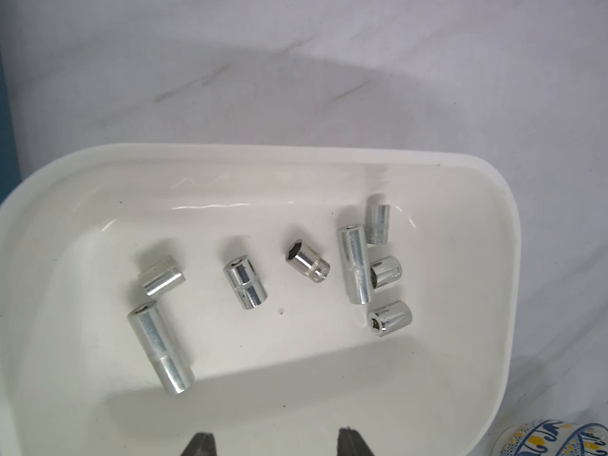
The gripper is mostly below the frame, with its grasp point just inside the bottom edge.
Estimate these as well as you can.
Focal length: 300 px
### left or right for the storage box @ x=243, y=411
Left.

### How far is it, along the gripper's heading, from the fingertips to the storage box? Spell it out.
Seven centimetres.

